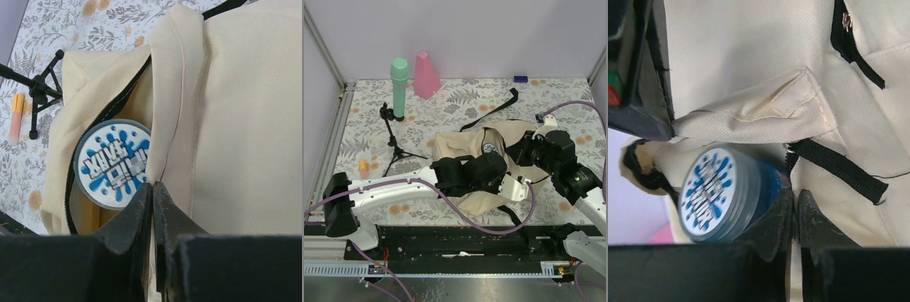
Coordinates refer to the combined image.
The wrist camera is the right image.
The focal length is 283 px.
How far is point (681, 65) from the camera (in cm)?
24.1
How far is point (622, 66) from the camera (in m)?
0.07
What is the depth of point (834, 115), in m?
0.15
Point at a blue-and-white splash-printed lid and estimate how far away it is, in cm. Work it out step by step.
Location: (716, 193)
Edge pixels: (684, 232), (757, 159)
Size in the image = sqrt((757 - 684)^2 + (232 - 159)^2) = 103 px
Physical size ≈ 6.6 cm
Depth = focal length * physical size / size in the image = 283 * 6.6 / 103 = 18.1 cm
